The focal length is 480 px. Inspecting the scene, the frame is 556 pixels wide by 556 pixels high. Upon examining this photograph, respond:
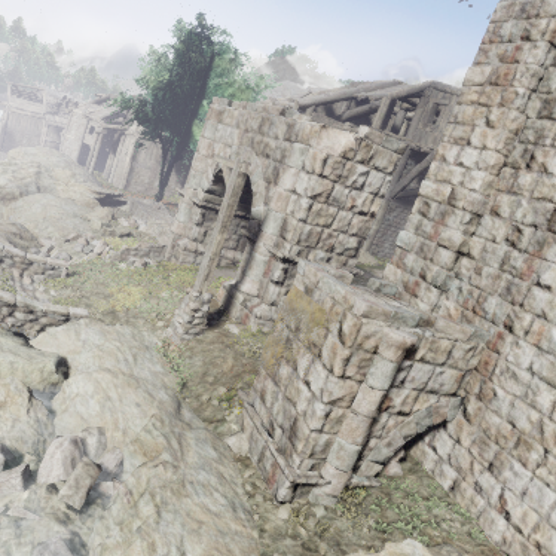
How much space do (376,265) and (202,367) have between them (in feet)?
47.2

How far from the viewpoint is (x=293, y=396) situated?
8.33 metres

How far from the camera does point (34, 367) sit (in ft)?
30.7

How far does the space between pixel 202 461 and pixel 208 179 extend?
10.9 metres

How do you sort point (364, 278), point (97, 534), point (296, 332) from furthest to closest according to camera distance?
point (364, 278), point (296, 332), point (97, 534)

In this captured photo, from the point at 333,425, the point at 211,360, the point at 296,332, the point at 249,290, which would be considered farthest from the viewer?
the point at 249,290

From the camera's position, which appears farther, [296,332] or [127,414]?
[127,414]

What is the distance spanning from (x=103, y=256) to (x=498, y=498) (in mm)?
14872

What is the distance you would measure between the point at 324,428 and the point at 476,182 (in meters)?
5.03

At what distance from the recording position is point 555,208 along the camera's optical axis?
8148mm

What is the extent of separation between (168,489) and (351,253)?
8.79 m

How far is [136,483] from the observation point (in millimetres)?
7579

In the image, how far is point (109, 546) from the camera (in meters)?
6.50

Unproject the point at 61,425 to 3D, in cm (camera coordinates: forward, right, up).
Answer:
(880, -426, -291)

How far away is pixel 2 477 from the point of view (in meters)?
6.94

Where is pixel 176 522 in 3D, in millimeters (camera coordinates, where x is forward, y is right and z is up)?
(7035, -1564, -3673)

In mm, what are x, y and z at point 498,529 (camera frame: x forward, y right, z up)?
(7901, 3246, -3812)

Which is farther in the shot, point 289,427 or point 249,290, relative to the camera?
point 249,290

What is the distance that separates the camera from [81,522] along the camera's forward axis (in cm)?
689

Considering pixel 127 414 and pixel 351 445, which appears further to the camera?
pixel 127 414

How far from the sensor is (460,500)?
850 cm

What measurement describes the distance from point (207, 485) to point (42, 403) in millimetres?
3737

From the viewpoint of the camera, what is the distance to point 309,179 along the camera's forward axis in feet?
41.6
